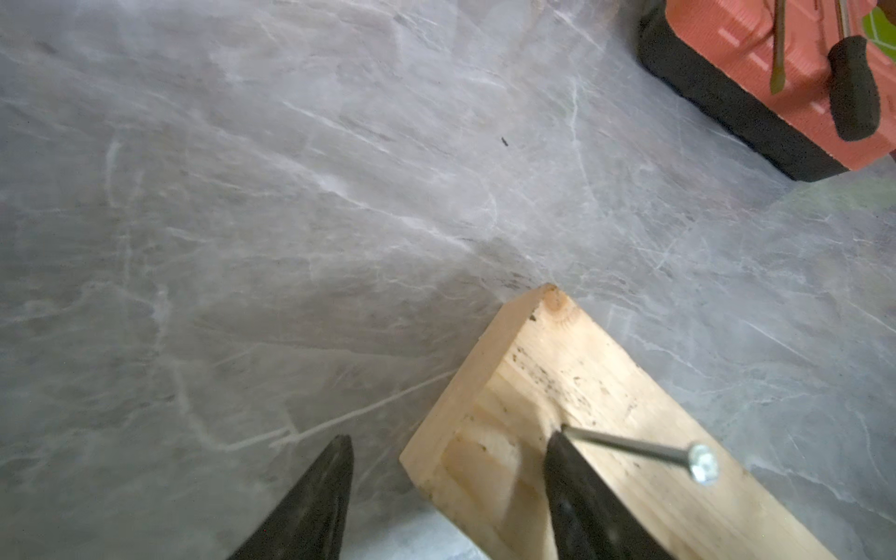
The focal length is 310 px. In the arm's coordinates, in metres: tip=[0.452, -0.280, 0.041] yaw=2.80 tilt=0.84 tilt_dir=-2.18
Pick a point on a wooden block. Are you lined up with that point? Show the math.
Wooden block: pixel (557, 367)
Going straight down, the gripper lands at: (446, 454)
Gap right in the image ≈ 0.036 m
Gap up in the image ≈ 0.023 m
Image right, in the arm's axes = (cos(yaw), sin(yaw)) = (cos(2.80), sin(2.80)) = (-0.942, 0.335)
Image up, in the arm's axes = (-sin(yaw), cos(yaw)) = (-0.335, -0.942)
Move = gap right × image right + gap up × image up = 0.036 × (-0.942, 0.335) + 0.023 × (-0.335, -0.942) = (-0.042, -0.010) m
Goal = tip + move = (0.452, -0.280) + (-0.042, -0.010) = (0.410, -0.290) m
Length of the move = √((-0.042)² + (-0.010)²) = 0.043 m
Lined up (within 0.02 m)? 0.043 ≥ 0.02, so no
